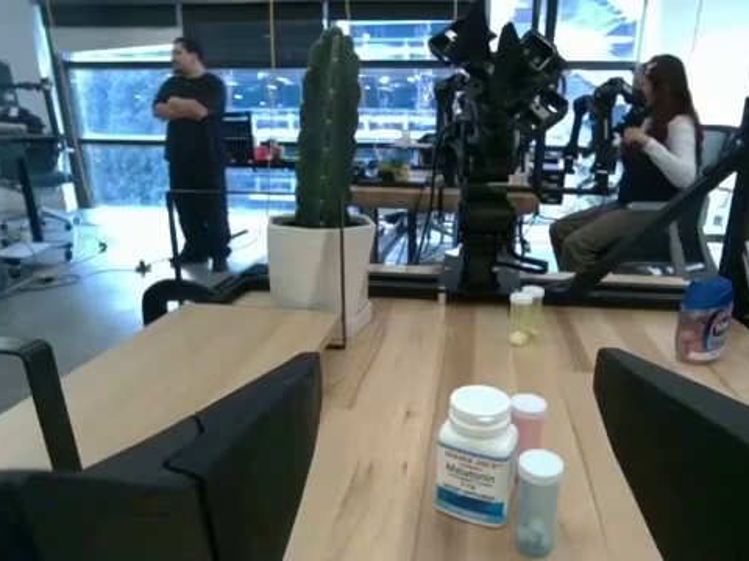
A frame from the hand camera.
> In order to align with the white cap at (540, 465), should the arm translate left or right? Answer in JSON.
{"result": "right"}
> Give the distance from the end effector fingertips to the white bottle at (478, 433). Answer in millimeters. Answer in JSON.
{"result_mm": 218}
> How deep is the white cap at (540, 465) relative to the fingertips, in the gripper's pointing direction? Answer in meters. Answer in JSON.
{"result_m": 0.147}
